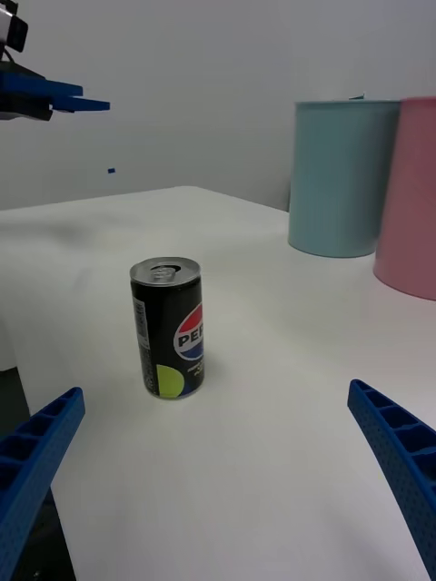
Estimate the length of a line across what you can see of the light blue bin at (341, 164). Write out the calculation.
True size ~ 21.6 cm
Edges: (338, 256), (348, 101)
Size in pixels = sqrt((348 - 338)**2 + (256 - 101)**2) = 155 px
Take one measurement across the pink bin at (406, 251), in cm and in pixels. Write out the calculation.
True size ~ 22.4 cm
Edges: (405, 100), (405, 292)
Size in pixels = 292 - 100 = 192 px
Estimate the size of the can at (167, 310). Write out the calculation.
True size ~ 11.2 cm
Edges: (164, 257), (172, 398)
Size in pixels = sqrt((172 - 164)**2 + (398 - 257)**2) = 141 px
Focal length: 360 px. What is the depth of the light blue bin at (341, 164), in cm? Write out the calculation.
Distance from the camera = focal length * true size / size in pixels = 360 * 21.6 / 155 = 50.2 cm
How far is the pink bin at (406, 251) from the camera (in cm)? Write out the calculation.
Distance from the camera = focal length * true size / size in pixels = 360 * 22.4 / 192 = 42.0 cm
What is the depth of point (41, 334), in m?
0.37
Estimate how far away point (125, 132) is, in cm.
143.6
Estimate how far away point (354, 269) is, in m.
0.52
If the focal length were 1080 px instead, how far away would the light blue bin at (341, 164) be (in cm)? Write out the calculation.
Distance from the camera = focal length * true size / size in pixels = 1080 * 21.6 / 155 = 150.5 cm
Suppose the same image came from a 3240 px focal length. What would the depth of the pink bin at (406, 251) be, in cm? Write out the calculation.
Distance from the camera = focal length * true size / size in pixels = 3240 * 22.4 / 192 = 378.0 cm
